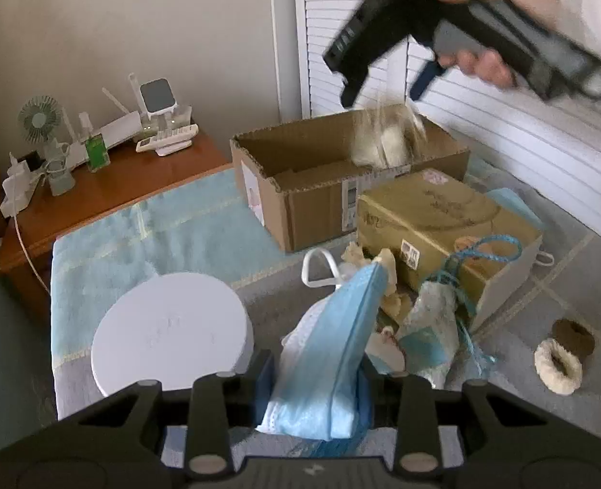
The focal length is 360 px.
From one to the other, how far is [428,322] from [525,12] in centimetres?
21.8

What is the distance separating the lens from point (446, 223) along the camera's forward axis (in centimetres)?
25.4

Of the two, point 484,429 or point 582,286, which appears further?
point 582,286

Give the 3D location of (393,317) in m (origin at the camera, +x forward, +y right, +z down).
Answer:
(0.261, 0.070, 0.054)

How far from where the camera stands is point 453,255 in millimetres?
227

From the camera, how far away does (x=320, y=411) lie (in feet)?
0.381

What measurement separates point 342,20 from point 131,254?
680mm

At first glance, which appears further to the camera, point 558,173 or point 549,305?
point 558,173

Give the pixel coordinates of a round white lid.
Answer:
[172,329]

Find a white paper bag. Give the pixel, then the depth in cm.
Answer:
(504, 276), 22.4 cm

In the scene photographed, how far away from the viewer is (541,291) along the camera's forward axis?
0.891 ft

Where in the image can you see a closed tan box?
(437, 220)

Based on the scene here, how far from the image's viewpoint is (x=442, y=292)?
23.1 centimetres

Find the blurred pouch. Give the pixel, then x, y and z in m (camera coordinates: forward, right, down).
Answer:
(387, 134), at (0.398, 0.100, -0.129)

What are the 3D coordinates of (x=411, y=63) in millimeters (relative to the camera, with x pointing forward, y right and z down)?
(537, 185, -311)

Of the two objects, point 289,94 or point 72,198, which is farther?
point 289,94

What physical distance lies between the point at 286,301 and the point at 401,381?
19.7 centimetres

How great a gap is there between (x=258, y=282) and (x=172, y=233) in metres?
0.129

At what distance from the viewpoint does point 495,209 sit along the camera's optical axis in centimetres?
26.9

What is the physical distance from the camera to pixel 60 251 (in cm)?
37.0

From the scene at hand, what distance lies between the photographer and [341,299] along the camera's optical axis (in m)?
0.142
